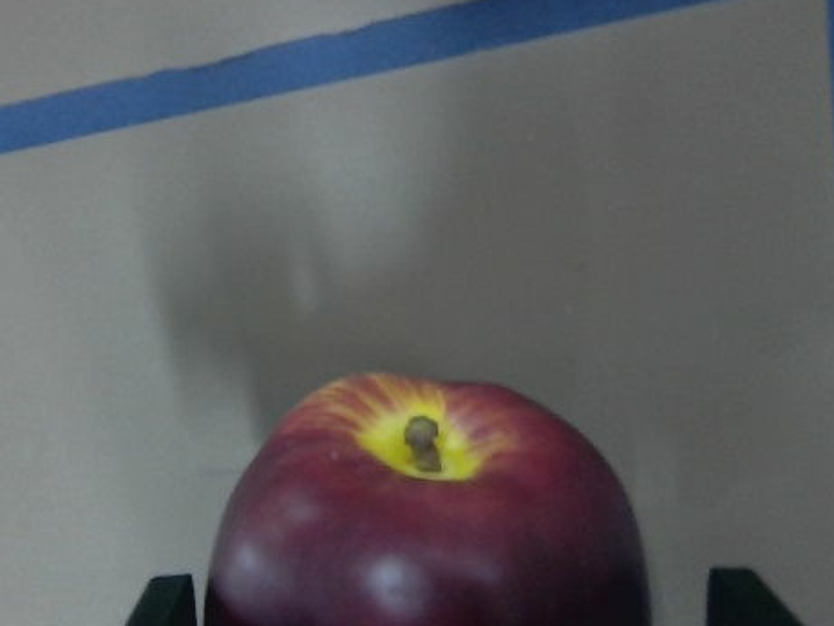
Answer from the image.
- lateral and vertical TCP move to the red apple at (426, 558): 5 millimeters to the left; 21 millimeters up
